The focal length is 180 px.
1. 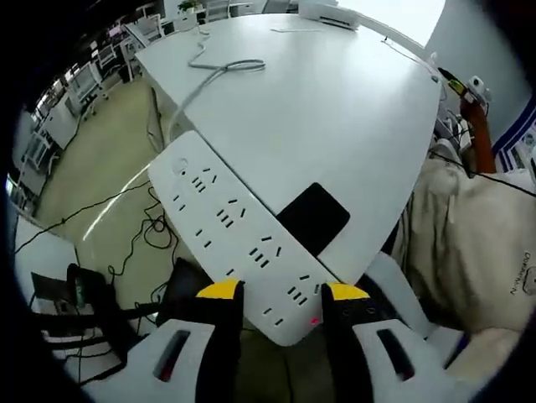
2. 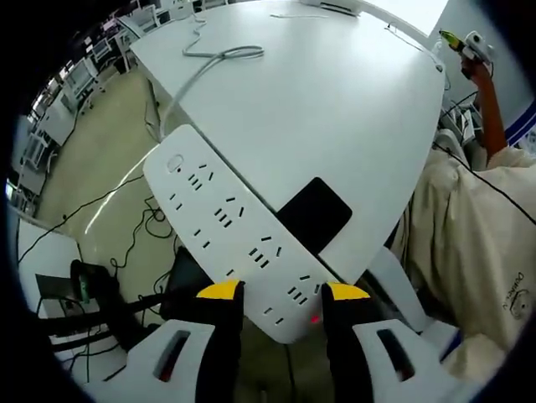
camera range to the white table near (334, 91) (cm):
20.6
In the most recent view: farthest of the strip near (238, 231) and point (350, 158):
point (350, 158)
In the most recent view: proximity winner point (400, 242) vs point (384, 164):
point (384, 164)
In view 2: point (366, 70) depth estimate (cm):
24.6
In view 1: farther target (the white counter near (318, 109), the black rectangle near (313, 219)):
white counter
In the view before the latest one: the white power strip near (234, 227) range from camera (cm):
13.6
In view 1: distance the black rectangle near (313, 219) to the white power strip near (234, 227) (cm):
6.9
